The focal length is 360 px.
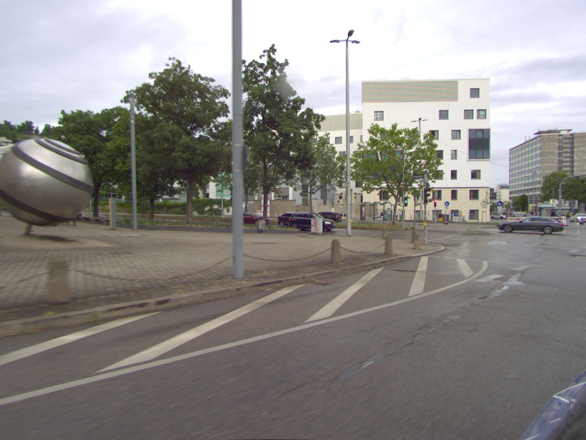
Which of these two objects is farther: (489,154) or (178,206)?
(489,154)

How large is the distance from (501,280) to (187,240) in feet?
38.8

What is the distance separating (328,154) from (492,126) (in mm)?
46346

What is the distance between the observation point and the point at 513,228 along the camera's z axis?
114 ft

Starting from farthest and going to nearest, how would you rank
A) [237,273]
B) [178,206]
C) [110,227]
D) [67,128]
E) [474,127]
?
[474,127], [178,206], [67,128], [110,227], [237,273]

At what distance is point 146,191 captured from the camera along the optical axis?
1243 inches

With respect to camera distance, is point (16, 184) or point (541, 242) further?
point (541, 242)

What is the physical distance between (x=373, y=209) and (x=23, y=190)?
6027 centimetres

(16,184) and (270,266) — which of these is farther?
(16,184)

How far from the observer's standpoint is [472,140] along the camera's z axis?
71370 mm

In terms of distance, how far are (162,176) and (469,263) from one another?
22778 mm

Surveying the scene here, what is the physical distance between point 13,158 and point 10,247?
2.73m

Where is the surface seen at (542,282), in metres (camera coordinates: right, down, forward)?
(6.03, 1.45, 9.17)

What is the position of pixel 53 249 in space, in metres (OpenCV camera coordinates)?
(-7.54, 0.89, 11.04)

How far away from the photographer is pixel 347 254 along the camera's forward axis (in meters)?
12.8

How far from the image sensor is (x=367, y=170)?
3521cm

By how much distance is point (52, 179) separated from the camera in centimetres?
1142

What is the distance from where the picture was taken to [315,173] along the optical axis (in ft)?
131

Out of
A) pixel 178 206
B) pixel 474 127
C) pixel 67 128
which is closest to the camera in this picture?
pixel 67 128

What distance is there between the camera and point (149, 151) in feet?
83.4

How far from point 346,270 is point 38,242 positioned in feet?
33.0

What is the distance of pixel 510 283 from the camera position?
8.97m

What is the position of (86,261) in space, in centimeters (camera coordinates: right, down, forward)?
(-538, 104, 919)
